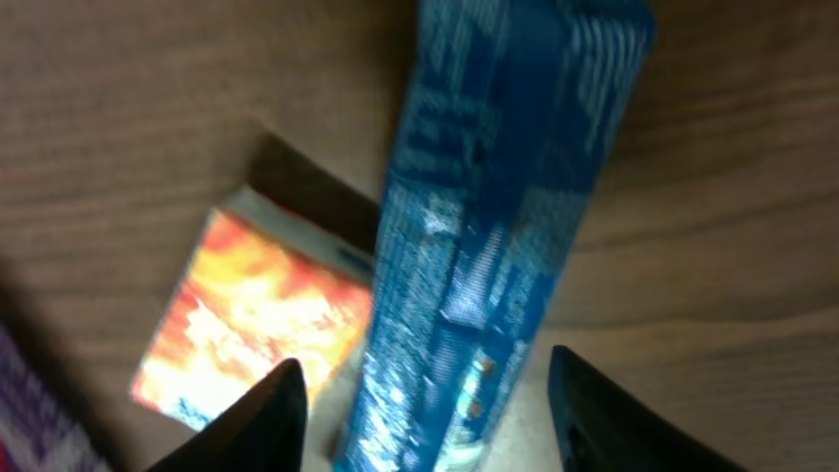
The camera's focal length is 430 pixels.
Are both of these false from the camera's view: 'the orange packet located at [256, 328] is right of the gripper' and 'the gripper is left of the orange packet located at [256, 328]'? yes
Splitting the picture with one vertical line so the blue bar located at [513, 197] and the orange packet located at [256, 328] land on different sides, which side gets the blue bar located at [513, 197]: left or right? right
If you crop this photo a little at a time from the bottom edge, which of the blue bar located at [513, 197] or the orange packet located at [256, 328] gets cut off first? the orange packet
